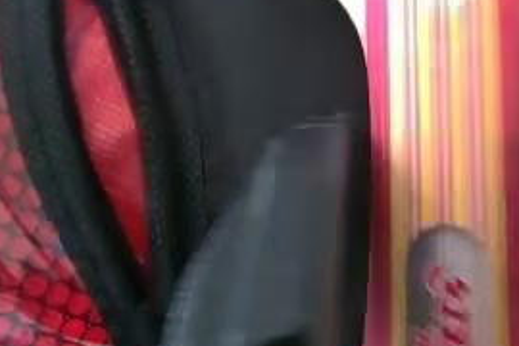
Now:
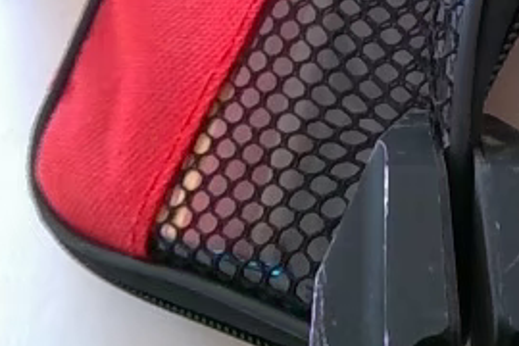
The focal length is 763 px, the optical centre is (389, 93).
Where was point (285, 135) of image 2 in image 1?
out of view
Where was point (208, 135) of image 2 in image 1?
out of view
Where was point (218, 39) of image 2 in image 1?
out of view
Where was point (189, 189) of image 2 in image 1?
out of view
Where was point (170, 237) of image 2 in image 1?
out of view
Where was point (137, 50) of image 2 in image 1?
out of view
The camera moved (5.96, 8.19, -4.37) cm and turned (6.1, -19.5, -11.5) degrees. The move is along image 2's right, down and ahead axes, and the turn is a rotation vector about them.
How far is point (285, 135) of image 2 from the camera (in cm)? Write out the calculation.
Match in image 1: out of view, so can't triangulate
Estimated depth ≈ 13.3 cm
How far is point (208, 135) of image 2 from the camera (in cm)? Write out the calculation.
Match in image 1: out of view, so can't triangulate
Estimated depth ≈ 13.8 cm
